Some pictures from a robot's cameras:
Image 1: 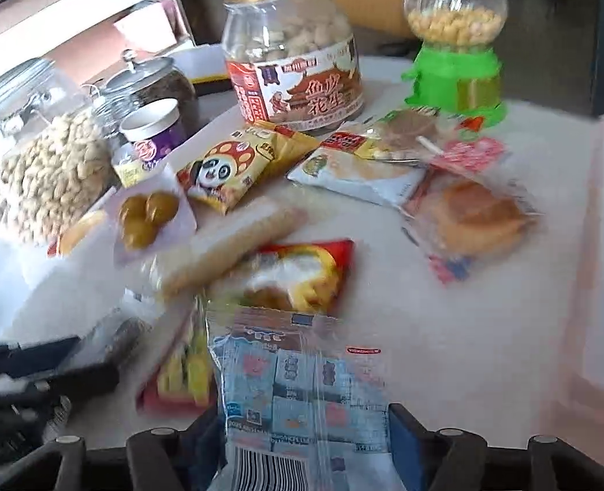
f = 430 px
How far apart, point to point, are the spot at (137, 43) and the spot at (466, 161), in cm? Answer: Roughly 221.6 centimetres in a straight line.
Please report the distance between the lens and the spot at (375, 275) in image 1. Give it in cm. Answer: It's about 24.3 centimetres away.
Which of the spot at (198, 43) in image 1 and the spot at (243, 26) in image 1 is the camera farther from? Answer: The spot at (198, 43) in image 1 is the more distant one.
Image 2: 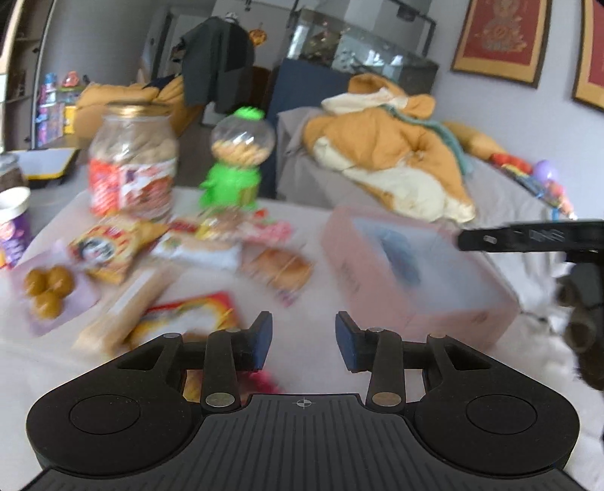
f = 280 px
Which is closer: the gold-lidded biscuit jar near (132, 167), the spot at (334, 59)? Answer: The gold-lidded biscuit jar near (132, 167), by the look of it.
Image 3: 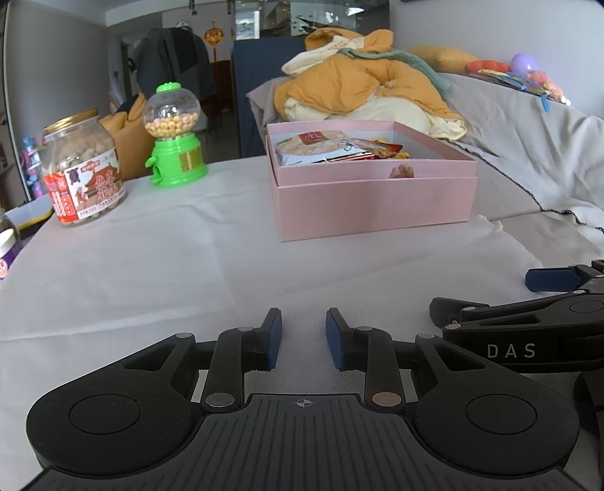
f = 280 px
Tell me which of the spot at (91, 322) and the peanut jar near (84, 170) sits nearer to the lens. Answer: Looks like the spot at (91, 322).
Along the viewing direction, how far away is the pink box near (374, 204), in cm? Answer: 23.6 centimetres.
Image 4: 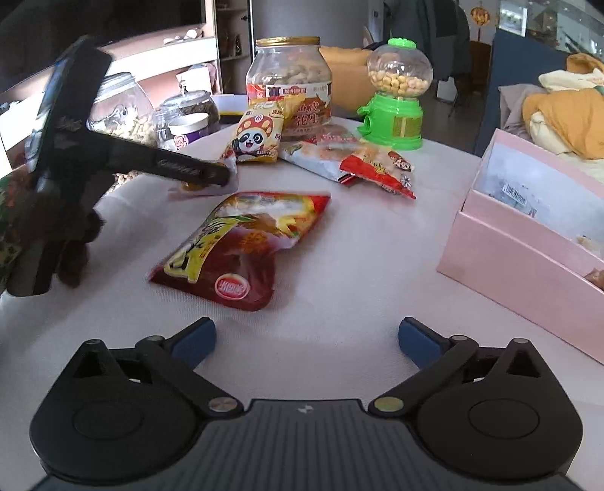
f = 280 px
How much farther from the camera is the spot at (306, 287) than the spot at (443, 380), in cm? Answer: Just about 11.1 centimetres.
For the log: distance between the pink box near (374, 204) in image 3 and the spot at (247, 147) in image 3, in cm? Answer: My estimate is 149.6 centimetres.
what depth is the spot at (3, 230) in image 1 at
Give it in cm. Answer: Estimated at 54.9 centimetres.
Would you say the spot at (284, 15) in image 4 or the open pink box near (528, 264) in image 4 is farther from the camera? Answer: The spot at (284, 15) in image 4 is further away.
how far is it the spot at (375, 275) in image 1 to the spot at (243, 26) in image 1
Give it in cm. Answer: Just about 24.2 centimetres.
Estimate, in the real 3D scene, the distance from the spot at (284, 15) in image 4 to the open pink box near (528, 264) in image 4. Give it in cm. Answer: My estimate is 347.7 centimetres.
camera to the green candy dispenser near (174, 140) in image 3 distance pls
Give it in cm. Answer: 34.4 centimetres from the camera.
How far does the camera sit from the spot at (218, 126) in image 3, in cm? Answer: Maybe 291.9 centimetres.
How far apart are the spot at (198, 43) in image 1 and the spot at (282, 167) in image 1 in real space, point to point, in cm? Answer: approx 239.1 centimetres
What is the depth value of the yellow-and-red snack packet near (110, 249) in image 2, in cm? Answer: The camera is 21.8 centimetres from the yellow-and-red snack packet near (110, 249) in image 2.
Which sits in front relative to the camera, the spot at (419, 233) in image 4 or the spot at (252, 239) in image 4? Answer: The spot at (252, 239) in image 4 is closest.
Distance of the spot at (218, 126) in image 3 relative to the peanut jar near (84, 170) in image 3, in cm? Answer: Around 304.4 centimetres.
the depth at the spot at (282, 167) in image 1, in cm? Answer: The depth is 32.5 centimetres.
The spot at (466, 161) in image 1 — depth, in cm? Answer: It's about 24.3 centimetres away.
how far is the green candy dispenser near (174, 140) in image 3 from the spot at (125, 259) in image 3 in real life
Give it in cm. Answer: approx 20.3 centimetres
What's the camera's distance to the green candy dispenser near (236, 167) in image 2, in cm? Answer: That's 36.2 centimetres.
